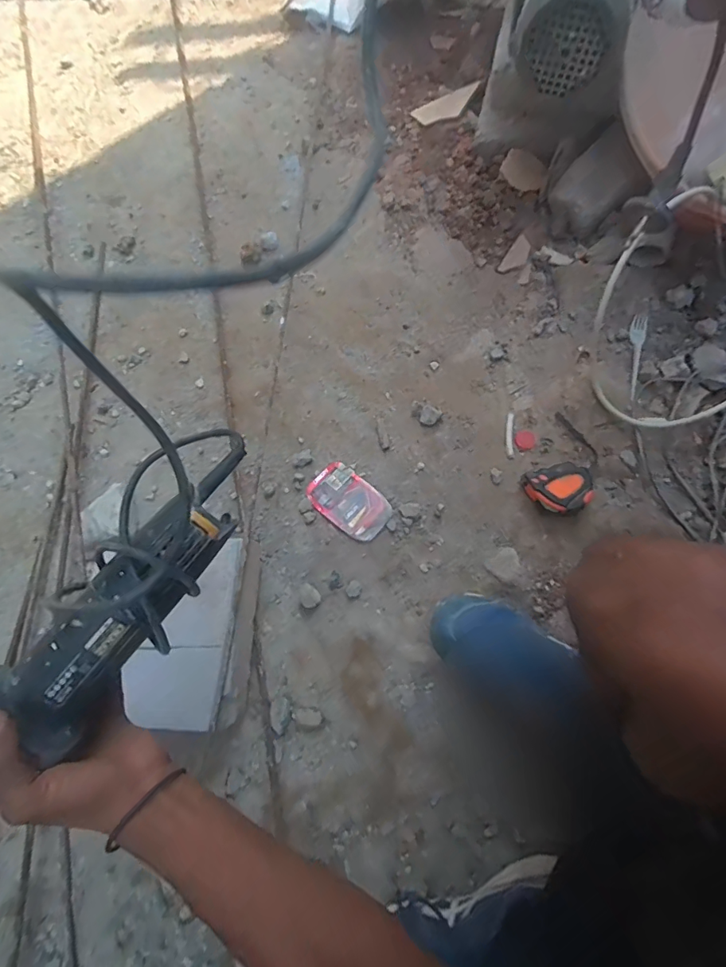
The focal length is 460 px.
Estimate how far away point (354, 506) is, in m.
0.693
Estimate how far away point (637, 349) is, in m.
0.728
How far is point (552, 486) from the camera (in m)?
0.645
